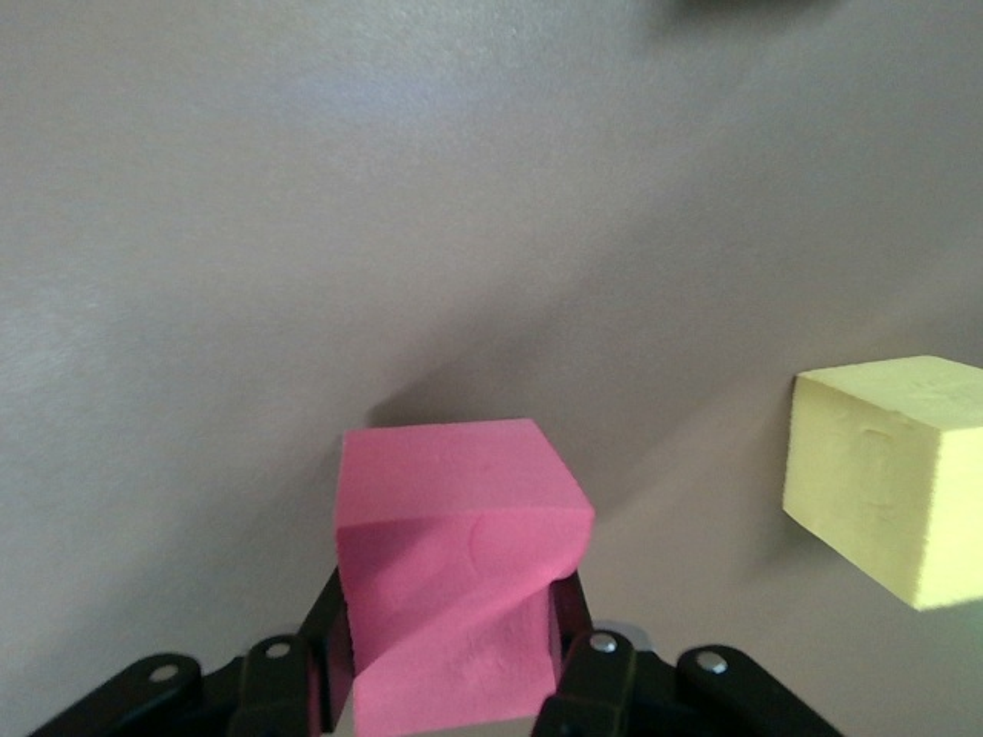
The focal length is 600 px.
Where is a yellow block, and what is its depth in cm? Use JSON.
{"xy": [885, 449], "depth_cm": 18.2}
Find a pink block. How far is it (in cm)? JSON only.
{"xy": [458, 518], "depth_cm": 12.7}
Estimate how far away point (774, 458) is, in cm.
22.7
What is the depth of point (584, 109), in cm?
17.7
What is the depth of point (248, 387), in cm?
18.2
